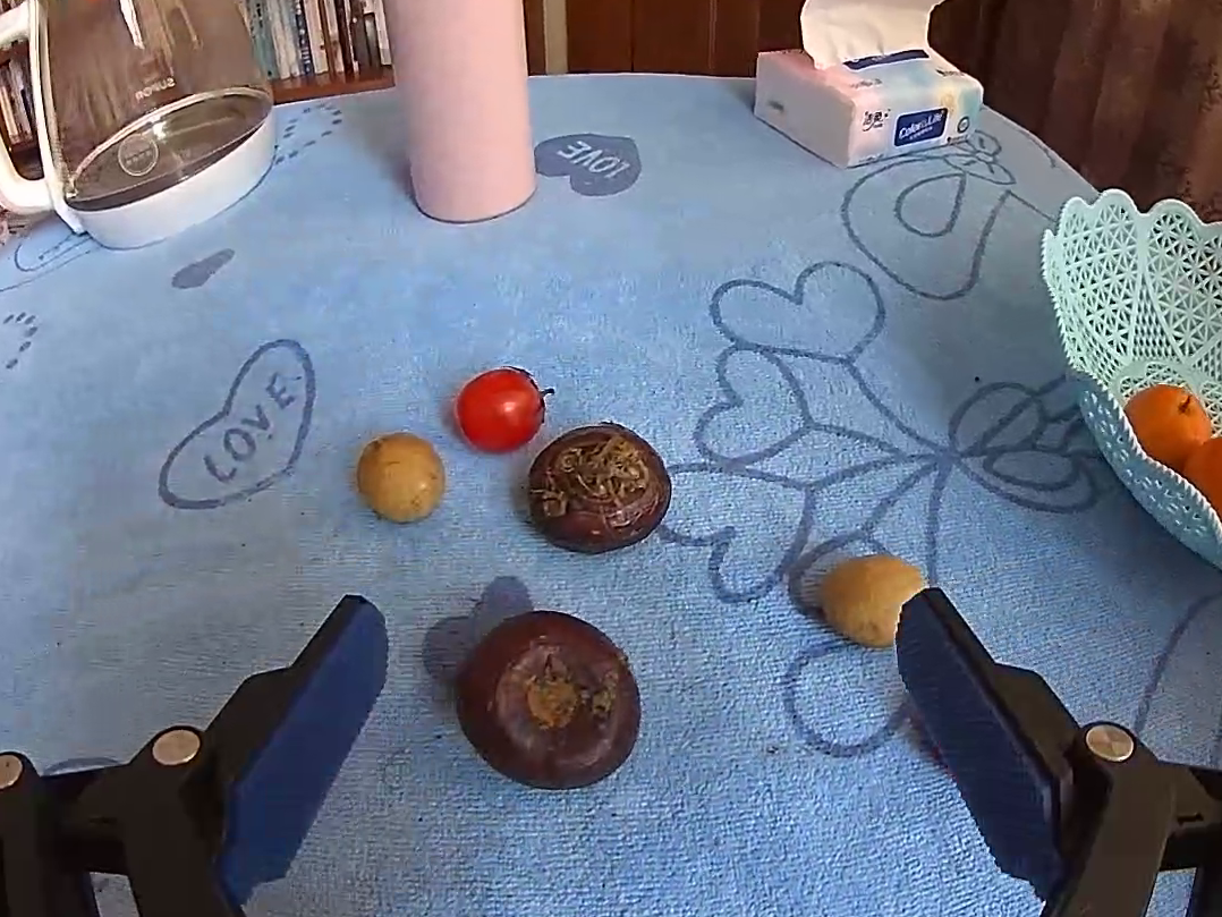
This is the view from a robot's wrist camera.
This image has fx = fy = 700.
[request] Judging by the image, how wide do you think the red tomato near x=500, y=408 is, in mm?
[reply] 28 mm
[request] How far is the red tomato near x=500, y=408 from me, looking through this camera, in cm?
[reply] 21.0 cm
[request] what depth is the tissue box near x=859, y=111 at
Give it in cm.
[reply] 34.9 cm
